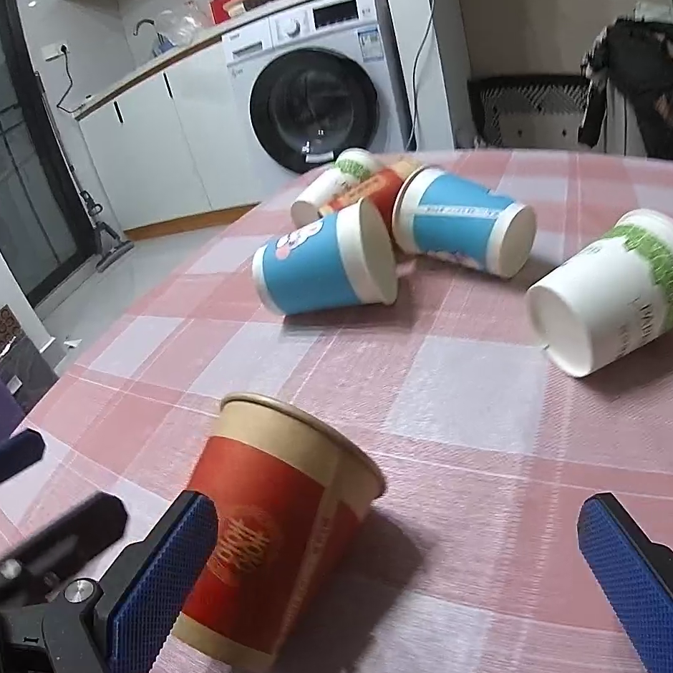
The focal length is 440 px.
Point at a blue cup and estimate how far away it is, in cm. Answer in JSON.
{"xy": [335, 260], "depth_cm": 26.0}
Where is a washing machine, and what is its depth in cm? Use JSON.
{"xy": [315, 73], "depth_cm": 126.6}
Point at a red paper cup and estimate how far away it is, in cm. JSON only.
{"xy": [291, 487], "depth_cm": 13.2}
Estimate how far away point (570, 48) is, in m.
1.308
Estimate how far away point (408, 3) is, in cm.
98.4
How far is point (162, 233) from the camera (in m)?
2.027
